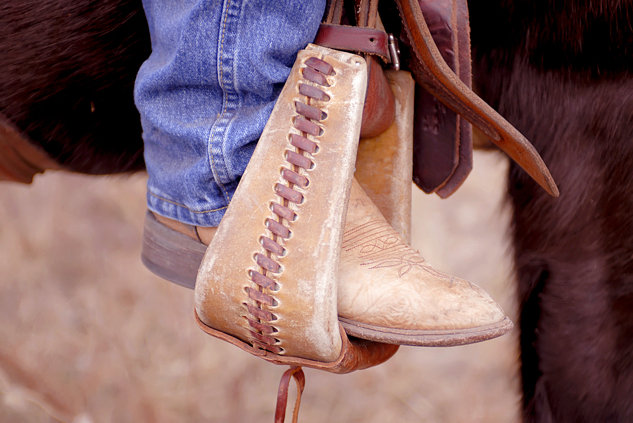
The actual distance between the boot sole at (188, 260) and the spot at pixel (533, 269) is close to 360 mm.
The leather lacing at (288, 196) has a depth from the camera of 423 mm.
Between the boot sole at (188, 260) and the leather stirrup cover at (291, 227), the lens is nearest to the leather stirrup cover.
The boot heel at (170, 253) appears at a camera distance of 524 mm.
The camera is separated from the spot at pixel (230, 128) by 447 mm.
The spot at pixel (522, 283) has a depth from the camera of 654 mm.
